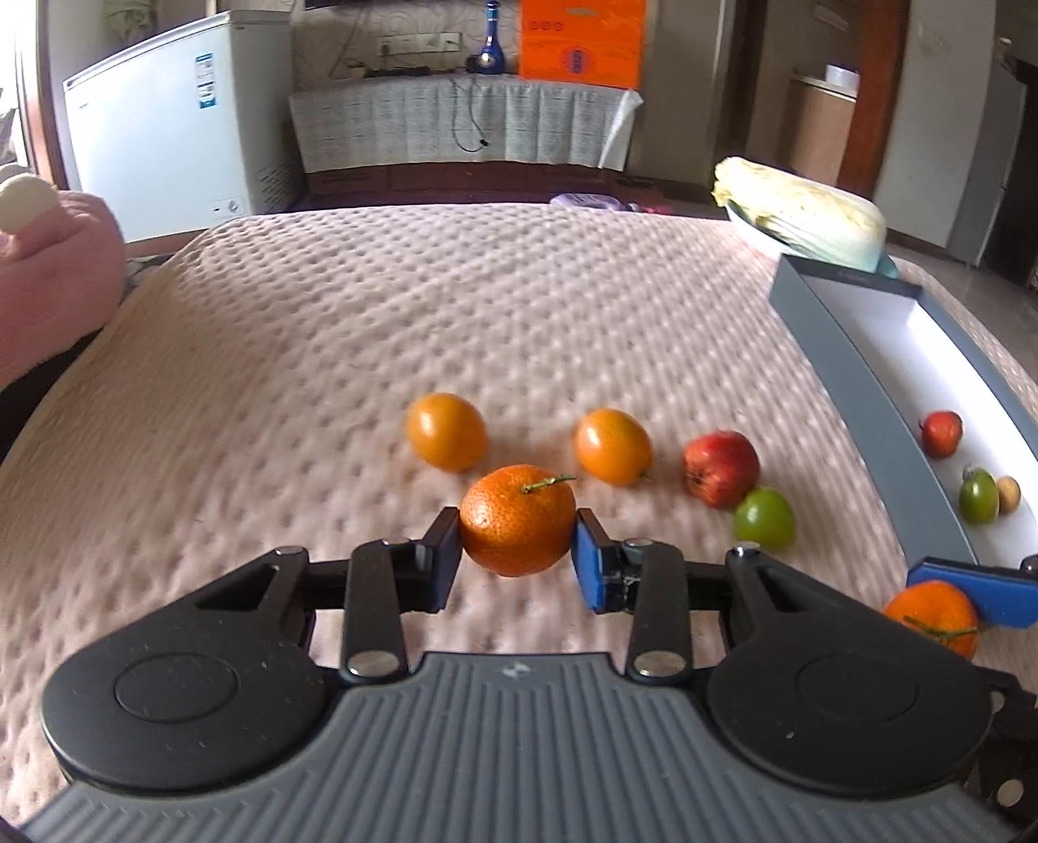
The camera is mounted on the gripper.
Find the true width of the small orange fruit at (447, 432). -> About 0.034 m.
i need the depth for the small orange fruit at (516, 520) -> About 0.135 m.
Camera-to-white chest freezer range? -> About 1.156 m.
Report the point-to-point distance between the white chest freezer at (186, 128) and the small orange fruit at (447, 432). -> About 1.742 m.
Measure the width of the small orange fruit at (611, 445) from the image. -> About 0.036 m.
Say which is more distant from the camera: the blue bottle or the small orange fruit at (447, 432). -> The blue bottle.
